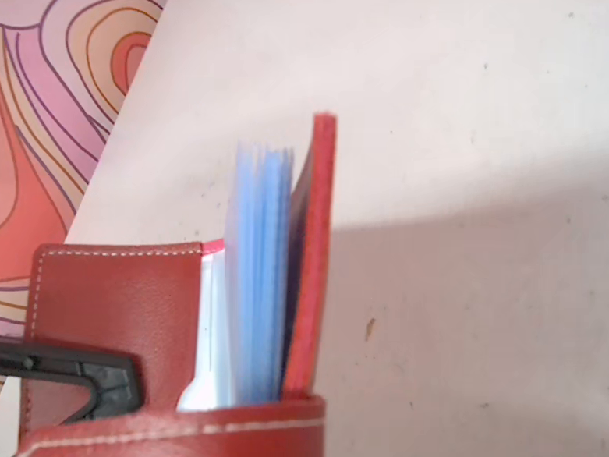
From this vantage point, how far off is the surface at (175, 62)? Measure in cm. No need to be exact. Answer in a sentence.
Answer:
Along the camera's viewing axis, the surface at (175, 62) is 56 cm out.
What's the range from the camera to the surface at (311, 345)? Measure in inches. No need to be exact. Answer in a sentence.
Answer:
The estimated depth of the surface at (311, 345) from the camera is 3 in.
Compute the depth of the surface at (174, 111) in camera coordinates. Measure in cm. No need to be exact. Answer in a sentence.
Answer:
In camera coordinates, the surface at (174, 111) has a depth of 51 cm.
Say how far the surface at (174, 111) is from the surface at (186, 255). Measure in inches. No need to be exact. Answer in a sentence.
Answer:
The straight-line distance between the surface at (174, 111) and the surface at (186, 255) is 14 in.
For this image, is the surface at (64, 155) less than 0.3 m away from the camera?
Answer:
No.
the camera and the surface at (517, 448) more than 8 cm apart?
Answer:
Yes.
